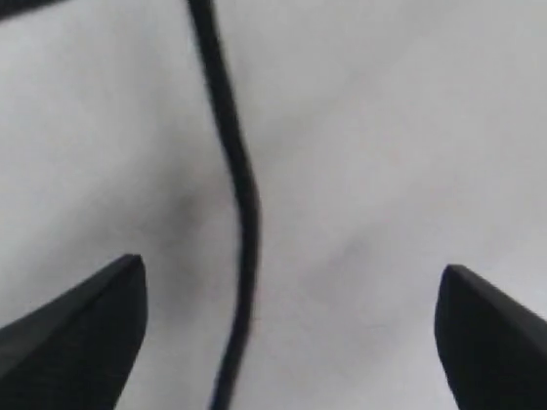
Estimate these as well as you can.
**Question:** How far back from the lens is the surface at <27, 178>? (Unit: centimeters)
**Answer:** 13.4cm

**Question:** How far is the surface at <122, 379> away from the surface at <526, 139>? (Unit: centimeters)
**Answer:** 16.0cm

**Question:** Work out which of the surface at <153, 235> and the surface at <122, 379> is closer to the camera.
**Answer:** the surface at <122, 379>

**Question:** Between the surface at <56, 352> and the surface at <527, 15>, how much farther out is the latter? (Unit: centimeters)
**Answer:** 8.0cm

